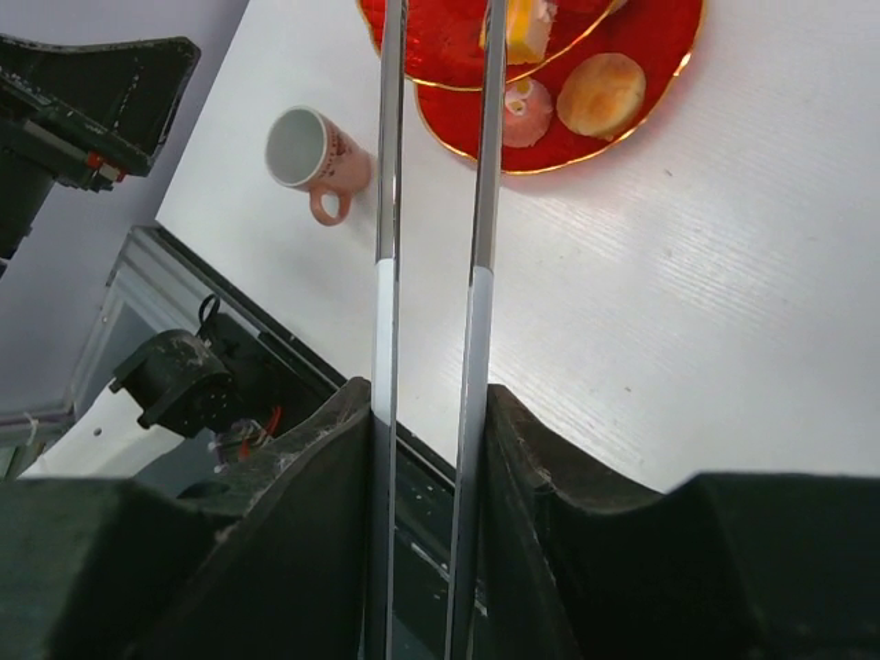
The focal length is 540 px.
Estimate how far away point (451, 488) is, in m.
0.48
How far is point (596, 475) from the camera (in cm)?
8.1
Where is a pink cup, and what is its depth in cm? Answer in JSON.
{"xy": [297, 154], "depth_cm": 49.1}
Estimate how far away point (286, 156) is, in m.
0.49
